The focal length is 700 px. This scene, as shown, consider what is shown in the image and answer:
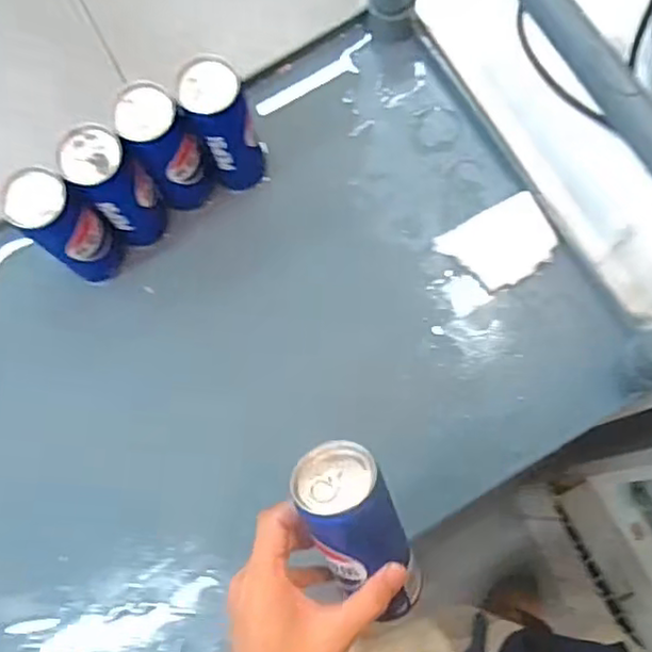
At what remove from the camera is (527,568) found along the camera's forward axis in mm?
1381

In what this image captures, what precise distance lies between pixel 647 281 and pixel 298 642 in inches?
19.01

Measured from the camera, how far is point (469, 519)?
143.0cm

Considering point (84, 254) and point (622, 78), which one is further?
point (84, 254)

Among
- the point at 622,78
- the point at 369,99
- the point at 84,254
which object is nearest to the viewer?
the point at 622,78

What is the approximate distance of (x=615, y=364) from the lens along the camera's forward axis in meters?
0.645

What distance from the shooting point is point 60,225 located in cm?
61.5

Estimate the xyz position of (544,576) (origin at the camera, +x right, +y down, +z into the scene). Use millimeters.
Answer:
(445, 508, 1364)

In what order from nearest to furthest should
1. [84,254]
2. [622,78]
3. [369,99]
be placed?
[622,78] → [84,254] → [369,99]

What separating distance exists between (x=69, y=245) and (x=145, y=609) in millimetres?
344

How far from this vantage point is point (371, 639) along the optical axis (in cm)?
66.2

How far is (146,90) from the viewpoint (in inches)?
24.22

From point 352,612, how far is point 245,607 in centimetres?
6.9

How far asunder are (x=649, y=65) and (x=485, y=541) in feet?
3.298

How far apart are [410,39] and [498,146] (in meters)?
0.147

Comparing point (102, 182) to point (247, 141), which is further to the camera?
point (247, 141)

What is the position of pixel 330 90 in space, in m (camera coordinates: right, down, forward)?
(0.008, -0.242, 0.754)

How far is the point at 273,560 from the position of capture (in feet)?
1.467

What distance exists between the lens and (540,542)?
54.35 inches

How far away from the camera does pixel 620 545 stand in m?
1.083

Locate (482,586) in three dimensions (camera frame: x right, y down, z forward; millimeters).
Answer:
(326, 542, 1403)

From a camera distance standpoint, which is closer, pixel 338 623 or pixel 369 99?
pixel 338 623

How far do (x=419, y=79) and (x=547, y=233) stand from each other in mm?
211
